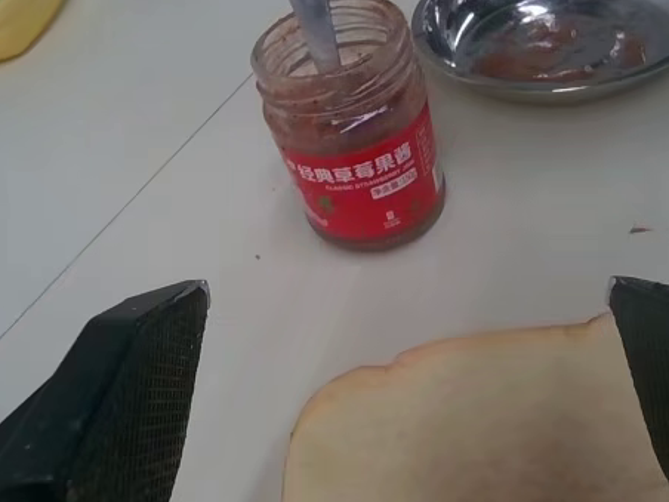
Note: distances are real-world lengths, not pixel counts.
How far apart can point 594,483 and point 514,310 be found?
2.51 inches

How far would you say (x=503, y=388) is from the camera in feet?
0.532

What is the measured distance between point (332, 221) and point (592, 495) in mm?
121

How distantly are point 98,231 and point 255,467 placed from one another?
0.154 meters

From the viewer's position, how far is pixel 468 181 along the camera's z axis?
23.9 centimetres

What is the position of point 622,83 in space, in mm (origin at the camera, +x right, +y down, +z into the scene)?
(115, -67, 228)

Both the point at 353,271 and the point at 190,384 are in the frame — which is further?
the point at 353,271

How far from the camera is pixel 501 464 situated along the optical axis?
149mm

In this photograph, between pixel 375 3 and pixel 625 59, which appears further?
pixel 625 59

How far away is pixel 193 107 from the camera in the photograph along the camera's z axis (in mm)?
335

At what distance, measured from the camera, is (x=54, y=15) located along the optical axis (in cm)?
49.2

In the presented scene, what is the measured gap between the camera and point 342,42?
19.5 centimetres

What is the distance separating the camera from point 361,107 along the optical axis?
0.178 meters

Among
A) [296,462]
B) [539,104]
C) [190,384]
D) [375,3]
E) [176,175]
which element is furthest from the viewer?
[176,175]

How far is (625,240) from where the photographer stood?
0.199 meters

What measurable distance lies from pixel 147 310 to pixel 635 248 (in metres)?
0.172

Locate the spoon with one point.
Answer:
(307, 18)

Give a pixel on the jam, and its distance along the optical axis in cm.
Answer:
[350, 126], 18.1 cm

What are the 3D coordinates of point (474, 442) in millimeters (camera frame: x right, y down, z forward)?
(37, 51, 155)
